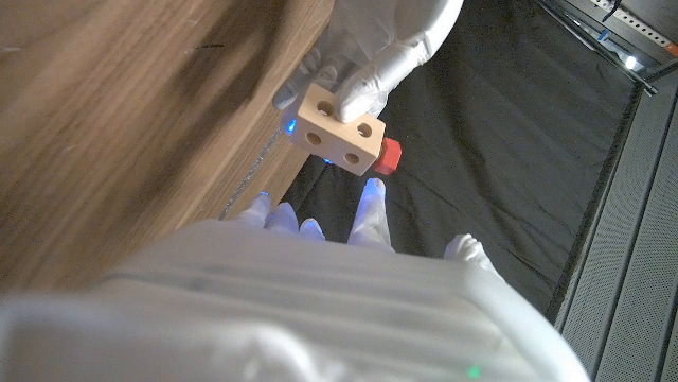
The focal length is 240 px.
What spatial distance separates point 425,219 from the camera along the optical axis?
0.68m

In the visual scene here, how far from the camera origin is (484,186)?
724 mm

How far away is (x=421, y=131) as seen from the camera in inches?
28.52

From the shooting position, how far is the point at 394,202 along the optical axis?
677mm

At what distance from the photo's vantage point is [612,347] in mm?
1179

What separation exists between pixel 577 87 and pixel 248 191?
110.5cm

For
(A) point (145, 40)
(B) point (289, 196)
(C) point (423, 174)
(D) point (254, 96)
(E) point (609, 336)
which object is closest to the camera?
(A) point (145, 40)

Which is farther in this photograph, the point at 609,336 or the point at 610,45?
the point at 610,45

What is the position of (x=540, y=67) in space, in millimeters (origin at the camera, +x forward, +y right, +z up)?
(805, 676, 416)

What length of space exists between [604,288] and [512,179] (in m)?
1.10

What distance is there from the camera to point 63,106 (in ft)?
0.41

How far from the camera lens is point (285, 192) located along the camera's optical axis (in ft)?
2.05

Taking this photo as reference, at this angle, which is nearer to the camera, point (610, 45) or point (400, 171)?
point (400, 171)

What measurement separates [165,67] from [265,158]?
233mm

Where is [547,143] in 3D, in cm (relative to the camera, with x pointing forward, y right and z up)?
(76.8, 66.6, 16.7)

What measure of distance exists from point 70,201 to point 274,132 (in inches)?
10.03

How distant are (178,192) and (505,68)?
98.6 centimetres

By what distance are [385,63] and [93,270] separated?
28.2cm

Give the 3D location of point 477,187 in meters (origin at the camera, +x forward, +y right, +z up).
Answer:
(0.721, 0.411, 0.034)

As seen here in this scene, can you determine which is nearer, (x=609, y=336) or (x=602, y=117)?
(x=602, y=117)

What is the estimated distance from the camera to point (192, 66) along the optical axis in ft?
0.59

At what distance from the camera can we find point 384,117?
715 mm

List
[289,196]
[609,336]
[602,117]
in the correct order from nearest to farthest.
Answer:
[289,196] → [602,117] → [609,336]
